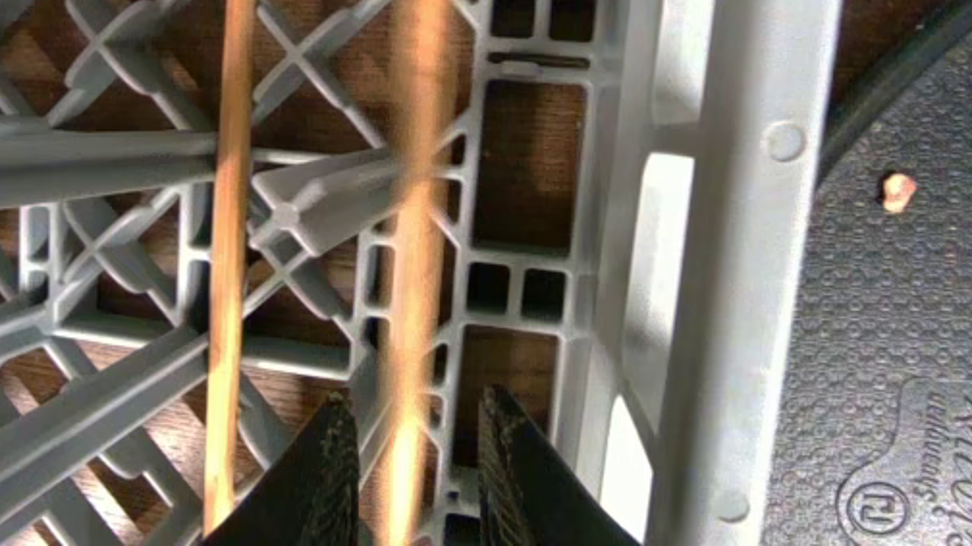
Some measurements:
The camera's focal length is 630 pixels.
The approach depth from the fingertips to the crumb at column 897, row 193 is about 6.3 centimeters.
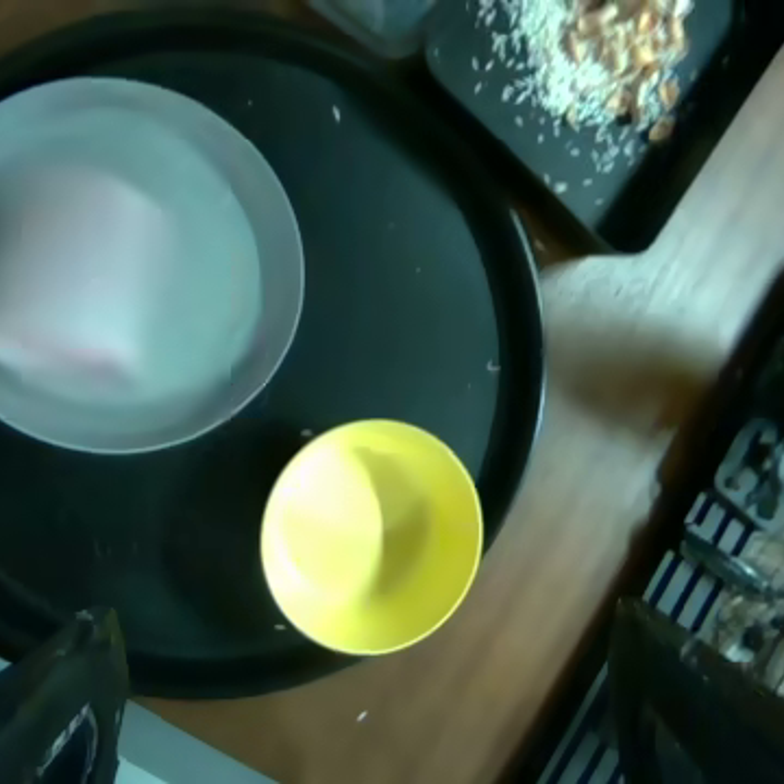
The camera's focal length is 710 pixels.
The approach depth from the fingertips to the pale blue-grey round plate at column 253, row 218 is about 31.9 centimeters.
